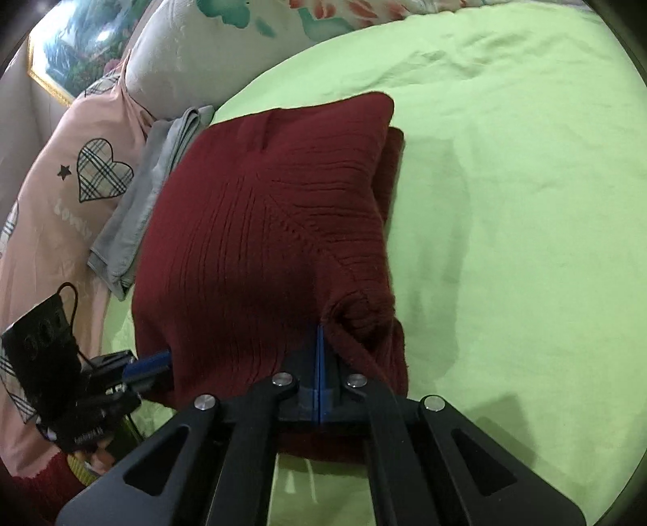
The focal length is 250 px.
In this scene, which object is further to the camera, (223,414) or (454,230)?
(454,230)

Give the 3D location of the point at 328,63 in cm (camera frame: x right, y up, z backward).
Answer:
(1.2, 30.5, -28.2)

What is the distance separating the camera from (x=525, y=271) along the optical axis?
86 millimetres

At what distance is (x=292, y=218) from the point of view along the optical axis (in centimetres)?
11.5

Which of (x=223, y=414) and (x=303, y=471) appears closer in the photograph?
(x=223, y=414)

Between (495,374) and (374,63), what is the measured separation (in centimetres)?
32.8

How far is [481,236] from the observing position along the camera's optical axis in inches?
4.32

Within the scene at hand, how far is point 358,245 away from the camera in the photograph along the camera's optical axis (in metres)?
0.106

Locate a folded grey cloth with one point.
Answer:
(137, 218)

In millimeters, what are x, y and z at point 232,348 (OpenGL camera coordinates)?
(-47, -43, -121)

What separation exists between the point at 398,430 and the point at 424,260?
94 mm

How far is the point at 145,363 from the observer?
0.461 ft

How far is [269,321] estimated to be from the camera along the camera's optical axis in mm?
117

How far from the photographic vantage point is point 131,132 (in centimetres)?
51.3

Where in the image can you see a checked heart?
(101, 172)

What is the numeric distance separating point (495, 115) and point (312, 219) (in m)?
0.168

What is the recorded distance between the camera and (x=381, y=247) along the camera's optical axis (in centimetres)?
10.7

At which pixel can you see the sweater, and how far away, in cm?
(263,226), 11.9 cm

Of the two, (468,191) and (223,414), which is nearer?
(223,414)

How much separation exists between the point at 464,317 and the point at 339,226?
0.236 feet
